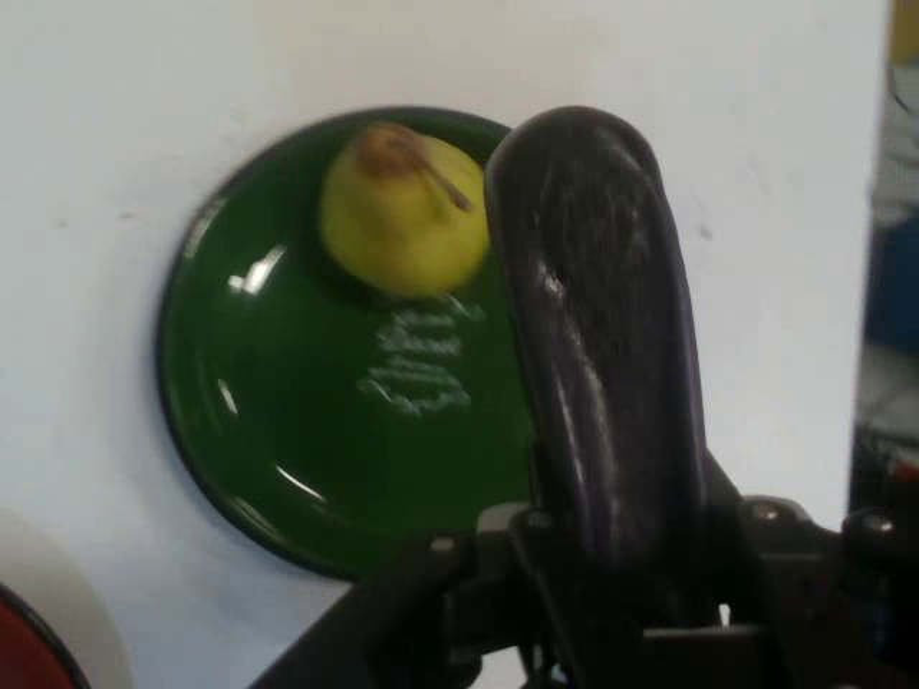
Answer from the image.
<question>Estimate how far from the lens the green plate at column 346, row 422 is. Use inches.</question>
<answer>15.9 inches</answer>
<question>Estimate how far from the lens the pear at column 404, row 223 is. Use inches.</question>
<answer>14.4 inches</answer>
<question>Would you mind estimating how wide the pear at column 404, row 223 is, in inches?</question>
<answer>3.1 inches</answer>
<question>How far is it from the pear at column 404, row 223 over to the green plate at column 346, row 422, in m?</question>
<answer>0.101 meters</answer>
